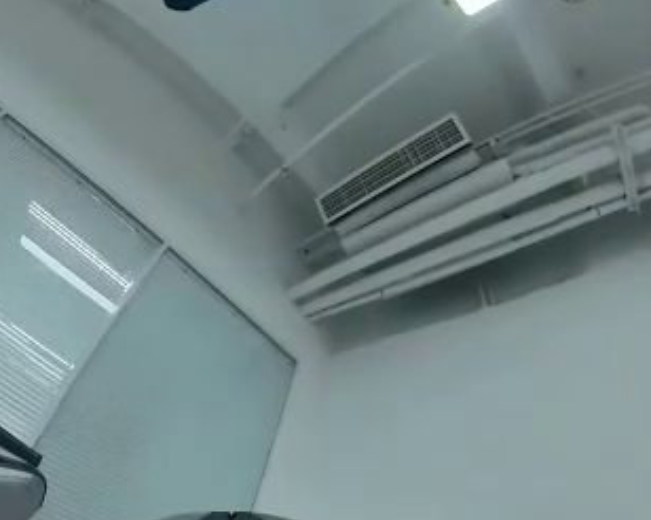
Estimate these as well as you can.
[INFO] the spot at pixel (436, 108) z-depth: 2.1 metres.
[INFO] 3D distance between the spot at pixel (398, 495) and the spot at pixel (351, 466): 0.3 metres.
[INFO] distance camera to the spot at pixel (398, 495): 1.2 metres.
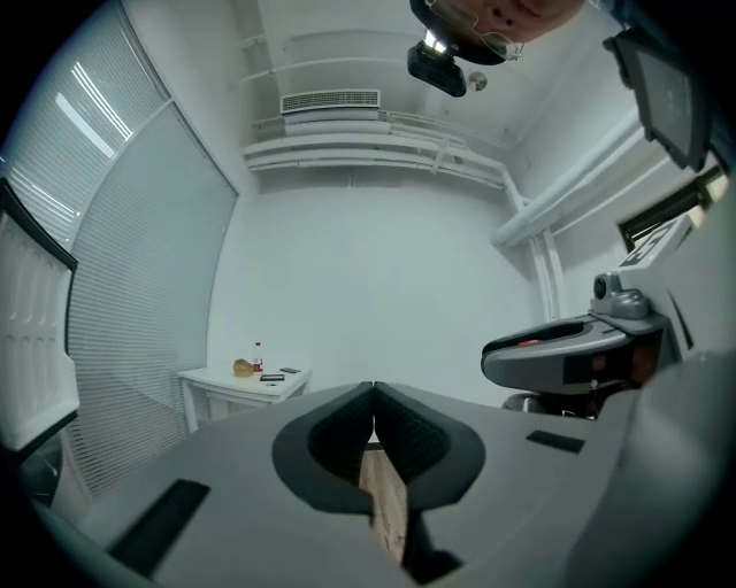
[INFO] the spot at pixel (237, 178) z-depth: 1.3 metres.
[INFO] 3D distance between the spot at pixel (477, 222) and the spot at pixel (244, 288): 2.6 metres.
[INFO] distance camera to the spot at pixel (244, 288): 1.4 metres.
